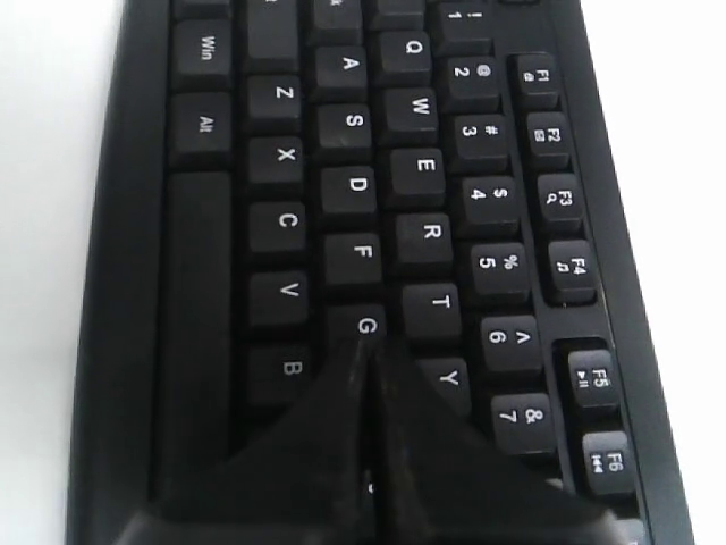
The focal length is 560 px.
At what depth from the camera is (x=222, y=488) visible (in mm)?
62

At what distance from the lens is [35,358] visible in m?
0.149

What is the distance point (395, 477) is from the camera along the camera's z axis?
0.065 m

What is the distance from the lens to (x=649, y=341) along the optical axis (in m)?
0.144

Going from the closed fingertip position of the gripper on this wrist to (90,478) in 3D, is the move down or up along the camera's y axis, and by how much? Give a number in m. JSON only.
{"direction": "down", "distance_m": 0.019}

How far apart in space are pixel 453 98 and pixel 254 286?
0.250 feet

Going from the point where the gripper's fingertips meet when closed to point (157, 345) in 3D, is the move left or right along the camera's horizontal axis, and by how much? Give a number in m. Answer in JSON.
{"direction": "left", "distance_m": 0.052}

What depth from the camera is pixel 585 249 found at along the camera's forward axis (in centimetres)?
14.7

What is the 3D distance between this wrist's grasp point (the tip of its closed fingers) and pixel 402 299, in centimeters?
3.0

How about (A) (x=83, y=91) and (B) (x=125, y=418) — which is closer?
(B) (x=125, y=418)

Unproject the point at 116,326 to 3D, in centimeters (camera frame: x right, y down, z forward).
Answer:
(-6.1, 1.9, 13.9)

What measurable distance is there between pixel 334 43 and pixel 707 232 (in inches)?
5.14

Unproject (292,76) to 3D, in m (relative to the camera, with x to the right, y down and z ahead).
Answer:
(-0.020, -0.049, 0.157)

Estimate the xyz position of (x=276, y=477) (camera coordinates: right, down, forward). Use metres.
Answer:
(-0.010, 0.026, 0.065)

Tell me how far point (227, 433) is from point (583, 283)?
95 millimetres

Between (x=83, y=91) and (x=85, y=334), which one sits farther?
(x=83, y=91)

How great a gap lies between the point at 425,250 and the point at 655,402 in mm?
67

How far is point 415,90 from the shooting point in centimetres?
15.8

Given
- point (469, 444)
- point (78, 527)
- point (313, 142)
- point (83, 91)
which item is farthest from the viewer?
point (83, 91)

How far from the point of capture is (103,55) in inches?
6.96

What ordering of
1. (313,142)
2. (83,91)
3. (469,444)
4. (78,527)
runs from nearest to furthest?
(469,444), (78,527), (313,142), (83,91)

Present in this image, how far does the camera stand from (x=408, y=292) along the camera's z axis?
14.1 centimetres

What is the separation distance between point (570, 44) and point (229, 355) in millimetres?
133

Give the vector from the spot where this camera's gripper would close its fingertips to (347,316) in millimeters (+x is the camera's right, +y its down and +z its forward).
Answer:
(-5, -17, 18)

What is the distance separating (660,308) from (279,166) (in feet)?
0.397

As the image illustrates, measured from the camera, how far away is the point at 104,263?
14.5cm

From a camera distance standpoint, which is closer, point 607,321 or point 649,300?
point 607,321
